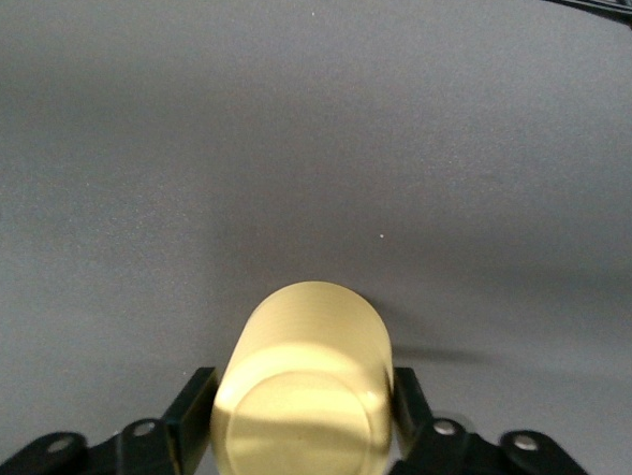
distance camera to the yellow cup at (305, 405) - 0.127 m
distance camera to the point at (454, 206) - 0.206 m
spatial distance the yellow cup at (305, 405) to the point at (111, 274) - 0.138 m
